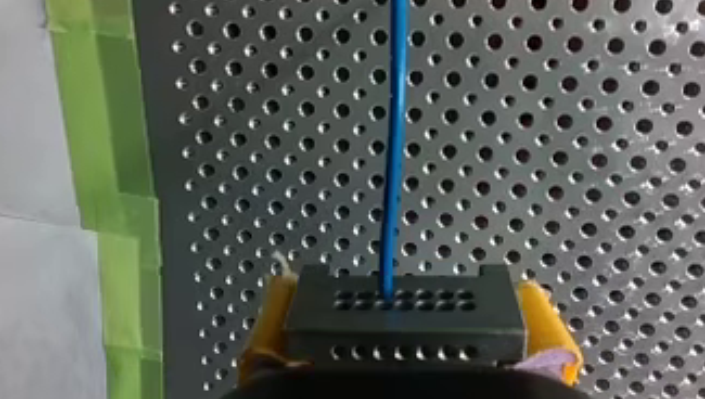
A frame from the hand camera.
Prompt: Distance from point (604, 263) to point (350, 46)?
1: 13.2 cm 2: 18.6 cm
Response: 2

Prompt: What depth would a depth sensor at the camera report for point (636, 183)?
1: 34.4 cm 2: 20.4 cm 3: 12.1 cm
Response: 1

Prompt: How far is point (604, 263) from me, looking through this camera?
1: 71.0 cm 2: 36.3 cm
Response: 2

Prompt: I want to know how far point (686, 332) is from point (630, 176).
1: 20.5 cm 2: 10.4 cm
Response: 2

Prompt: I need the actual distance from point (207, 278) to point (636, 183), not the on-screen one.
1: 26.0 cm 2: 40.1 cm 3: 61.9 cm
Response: 1

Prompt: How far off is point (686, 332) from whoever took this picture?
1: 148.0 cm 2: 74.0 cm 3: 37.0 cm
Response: 3

